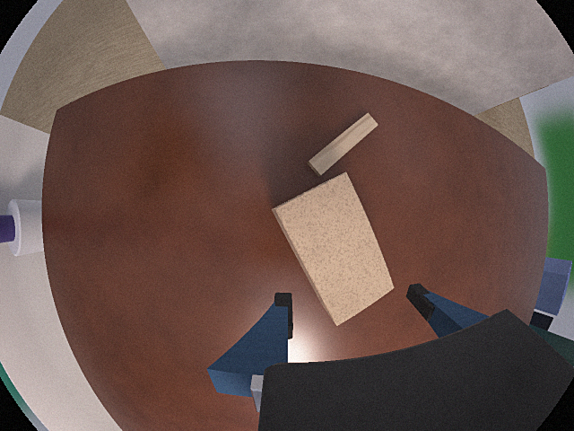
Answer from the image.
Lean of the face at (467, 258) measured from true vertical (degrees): 90
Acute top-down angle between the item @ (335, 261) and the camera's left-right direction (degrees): 63
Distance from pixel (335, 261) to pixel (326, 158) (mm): 88
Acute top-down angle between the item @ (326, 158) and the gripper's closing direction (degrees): 43
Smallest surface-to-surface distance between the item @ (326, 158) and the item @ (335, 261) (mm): 7
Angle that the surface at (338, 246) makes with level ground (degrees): 0
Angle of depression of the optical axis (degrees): 83
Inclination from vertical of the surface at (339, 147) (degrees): 90
